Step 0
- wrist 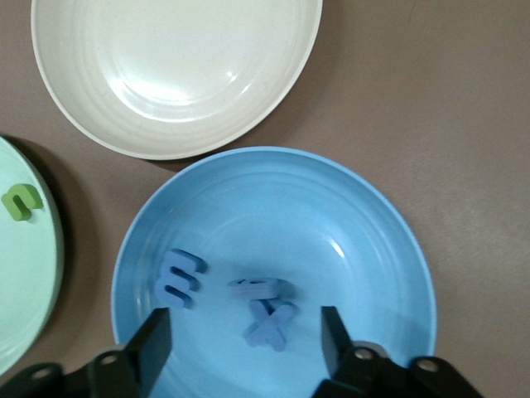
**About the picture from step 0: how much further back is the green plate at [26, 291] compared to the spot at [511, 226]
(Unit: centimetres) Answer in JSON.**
{"estimate_cm": 4.6}

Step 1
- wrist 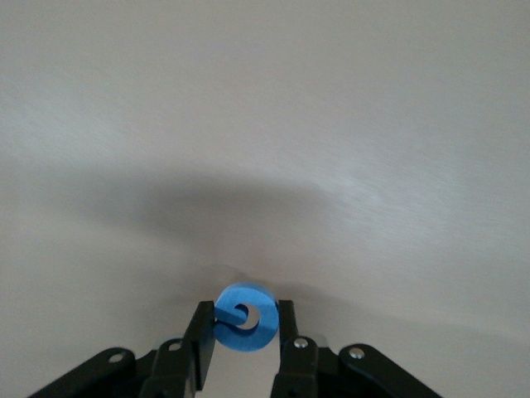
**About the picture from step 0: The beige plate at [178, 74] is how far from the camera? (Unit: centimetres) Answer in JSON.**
{"estimate_cm": 23.0}

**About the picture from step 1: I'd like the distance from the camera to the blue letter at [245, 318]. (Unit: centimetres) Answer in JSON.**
{"estimate_cm": 14.9}

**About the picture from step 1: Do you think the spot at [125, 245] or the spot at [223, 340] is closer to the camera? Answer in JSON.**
{"estimate": "spot at [223, 340]"}

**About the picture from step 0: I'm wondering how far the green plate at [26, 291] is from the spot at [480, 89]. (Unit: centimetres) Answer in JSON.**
{"estimate_cm": 35.3}

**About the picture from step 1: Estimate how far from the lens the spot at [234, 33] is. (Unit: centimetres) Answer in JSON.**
{"estimate_cm": 18.8}

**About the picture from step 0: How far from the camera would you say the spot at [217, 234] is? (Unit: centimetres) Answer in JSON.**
{"estimate_cm": 22.0}

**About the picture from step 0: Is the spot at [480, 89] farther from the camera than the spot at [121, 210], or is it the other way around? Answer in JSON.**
{"estimate": "spot at [121, 210]"}

